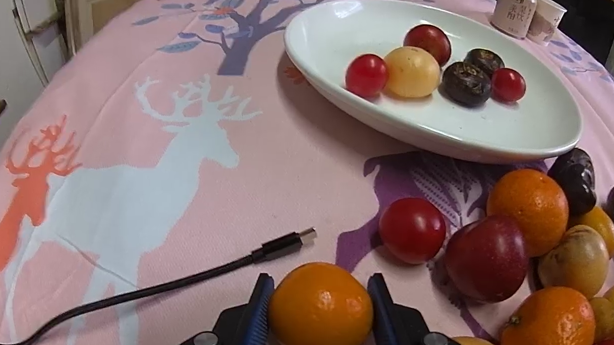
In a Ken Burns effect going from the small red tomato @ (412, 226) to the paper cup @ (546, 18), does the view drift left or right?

right

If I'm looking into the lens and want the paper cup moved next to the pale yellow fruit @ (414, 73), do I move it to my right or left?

right

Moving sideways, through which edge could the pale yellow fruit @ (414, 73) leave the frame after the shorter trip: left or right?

right

